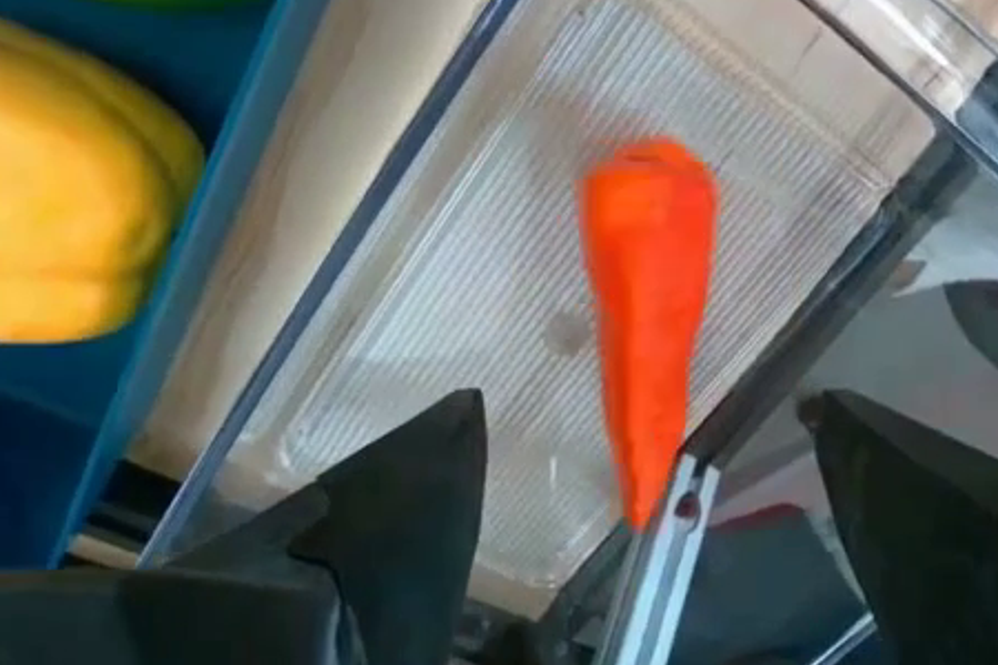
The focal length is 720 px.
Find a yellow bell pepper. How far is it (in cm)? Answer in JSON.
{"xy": [34, 160], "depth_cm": 15.8}
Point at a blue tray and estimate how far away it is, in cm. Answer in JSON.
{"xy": [5, 424], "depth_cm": 24.4}
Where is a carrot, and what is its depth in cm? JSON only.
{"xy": [650, 191], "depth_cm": 19.3}
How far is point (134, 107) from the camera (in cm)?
18.5
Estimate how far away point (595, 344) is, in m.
0.265
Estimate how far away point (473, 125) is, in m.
0.226
